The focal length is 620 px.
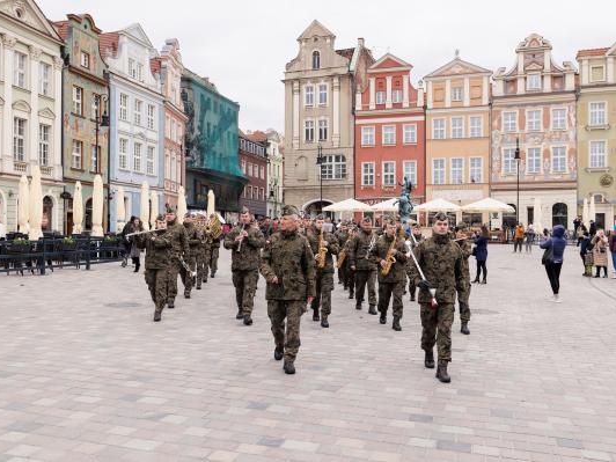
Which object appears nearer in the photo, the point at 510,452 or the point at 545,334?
the point at 510,452

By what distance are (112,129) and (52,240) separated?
68.2 feet

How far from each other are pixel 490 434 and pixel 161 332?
5.38 meters

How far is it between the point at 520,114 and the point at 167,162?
26.7 meters

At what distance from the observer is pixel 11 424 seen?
479 centimetres

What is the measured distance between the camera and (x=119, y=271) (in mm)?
19318

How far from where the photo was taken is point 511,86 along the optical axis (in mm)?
46738

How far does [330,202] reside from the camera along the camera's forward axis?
5157cm

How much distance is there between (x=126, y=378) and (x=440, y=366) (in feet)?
10.7

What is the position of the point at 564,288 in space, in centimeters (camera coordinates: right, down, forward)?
(655, 148, 1583)

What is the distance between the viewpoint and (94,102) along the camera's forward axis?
36.0m

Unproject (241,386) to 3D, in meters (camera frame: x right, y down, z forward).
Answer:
(-0.65, 1.52, 6.03)

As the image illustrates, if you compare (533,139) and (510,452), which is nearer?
(510,452)

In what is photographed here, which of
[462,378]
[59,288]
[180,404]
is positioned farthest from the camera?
[59,288]

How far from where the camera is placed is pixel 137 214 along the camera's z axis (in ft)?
135

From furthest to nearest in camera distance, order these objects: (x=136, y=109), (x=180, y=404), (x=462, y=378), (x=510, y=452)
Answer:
(x=136, y=109), (x=462, y=378), (x=180, y=404), (x=510, y=452)

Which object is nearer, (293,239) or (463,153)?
(293,239)

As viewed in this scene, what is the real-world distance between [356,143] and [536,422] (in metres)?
45.9

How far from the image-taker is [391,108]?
4904 centimetres

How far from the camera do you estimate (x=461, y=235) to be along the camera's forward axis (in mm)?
9710

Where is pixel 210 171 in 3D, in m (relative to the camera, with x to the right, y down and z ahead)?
(-8.41, -5.07, 52.72)

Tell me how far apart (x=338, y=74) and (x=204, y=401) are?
46884 mm

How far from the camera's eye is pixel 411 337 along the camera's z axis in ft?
29.2
